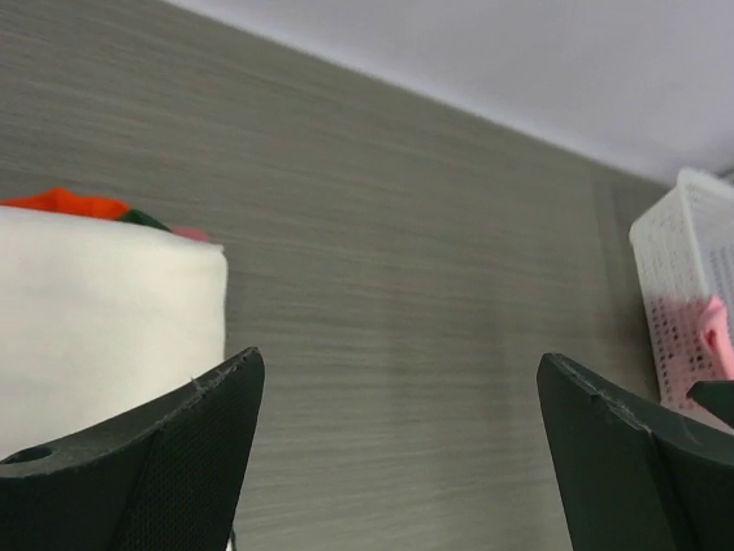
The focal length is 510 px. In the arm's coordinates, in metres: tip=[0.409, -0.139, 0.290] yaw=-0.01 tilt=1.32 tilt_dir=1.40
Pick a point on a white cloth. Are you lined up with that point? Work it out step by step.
White cloth: at (113, 306)
Going straight down, the gripper lands at: (207, 452)
Gap right in the image ≈ -0.078 m
Gap up in the image ≈ 0.063 m
Image right, in the arm's axes = (cos(yaw), sin(yaw)) = (cos(-0.01), sin(-0.01)) = (1.000, -0.010)
Image up, in the arm's axes = (-sin(yaw), cos(yaw)) = (0.010, 1.000)
Move = gap right × image right + gap up × image up = -0.078 × (1.000, -0.010) + 0.063 × (0.010, 1.000) = (-0.077, 0.064) m
Goal = tip + move = (0.409, -0.139) + (-0.077, 0.064) = (0.332, -0.075) m
Distance to move = √((-0.077)² + 0.064²) = 0.100 m
Lined up (within 0.02 m)? 0.100 ≥ 0.02, so no
